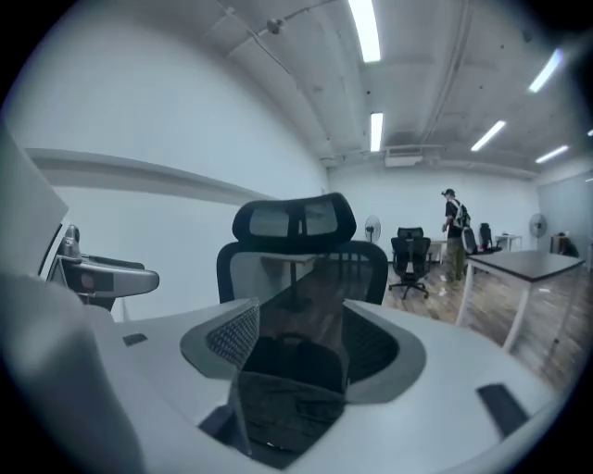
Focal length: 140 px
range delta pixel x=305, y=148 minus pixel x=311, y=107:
2.9 ft
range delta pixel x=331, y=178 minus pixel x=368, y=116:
6.5 ft
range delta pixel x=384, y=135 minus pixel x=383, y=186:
-2.5 ft
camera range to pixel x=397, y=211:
10.6 ft
